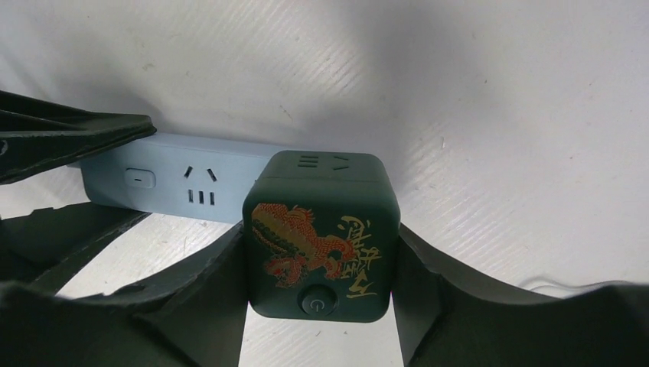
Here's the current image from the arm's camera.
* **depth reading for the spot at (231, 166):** 17.3 cm
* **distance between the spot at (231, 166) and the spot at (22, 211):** 18.1 cm
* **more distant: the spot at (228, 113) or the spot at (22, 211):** The spot at (22, 211)
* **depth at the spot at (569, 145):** 17.8 cm
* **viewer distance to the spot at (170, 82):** 18.9 cm
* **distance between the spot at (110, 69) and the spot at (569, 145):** 26.5 cm
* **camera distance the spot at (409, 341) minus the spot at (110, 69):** -8.9 cm
